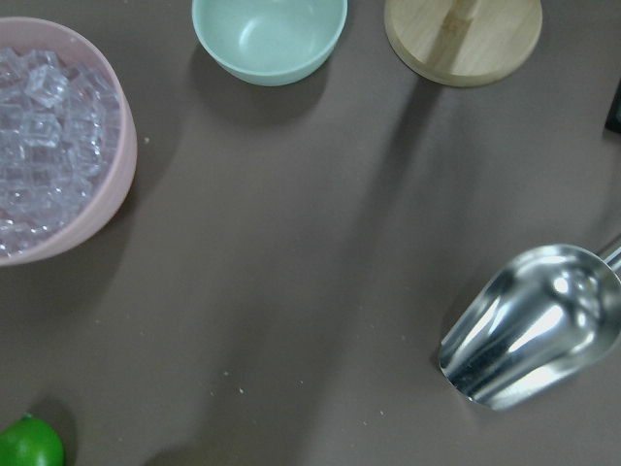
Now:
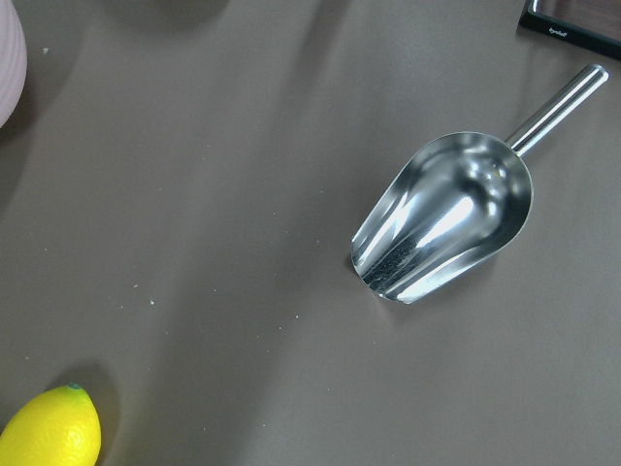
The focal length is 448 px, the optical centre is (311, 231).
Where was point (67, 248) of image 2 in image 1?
[162, 332]
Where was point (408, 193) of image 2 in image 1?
[500, 297]
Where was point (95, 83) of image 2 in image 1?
[193, 172]
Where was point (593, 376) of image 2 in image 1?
out of view
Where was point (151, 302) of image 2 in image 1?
[241, 390]
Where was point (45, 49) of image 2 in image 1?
[146, 139]
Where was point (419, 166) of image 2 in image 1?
[512, 272]
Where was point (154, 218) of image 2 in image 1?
[245, 307]
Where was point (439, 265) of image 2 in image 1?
[528, 372]
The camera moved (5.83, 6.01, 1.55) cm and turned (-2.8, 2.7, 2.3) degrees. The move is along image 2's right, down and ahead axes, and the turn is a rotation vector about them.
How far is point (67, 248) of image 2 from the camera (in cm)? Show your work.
Match in image 1: (162, 332)
Lens distortion: small
Corrected for the turn = (162, 332) rotated by (2.8, -2.7, -2.3) degrees = (144, 317)
Disparity in x = 144 - 67 = 77 px
Pixels from centre = 144 - 311 = -167 px
Depth = (focal length * move right - pixels from centre * move ahead) / disparity = (448 * 5.83 - (-167) * 1.55) / 77 = (2611.84 - (-258.85)) / 77 = 2870.69 / 77 = 37.3 cm
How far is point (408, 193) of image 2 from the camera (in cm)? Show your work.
Match in image 1: (500, 297)
Lens distortion: small
Corrected for the turn = (500, 297) rotated by (2.8, -2.7, -2.3) degrees = (477, 267)
Disparity in y = 267 - 193 = 74 px
Pixels from centre = 267 - 231 = 36 px
Depth = (focal length * move down - pixels from centre * move ahead) / disparity = (448 * 6.01 - 36 * 1.55) / 74 = (2692.48 - 55.8) / 74 = 2636.68 / 74 = 35.6 cm
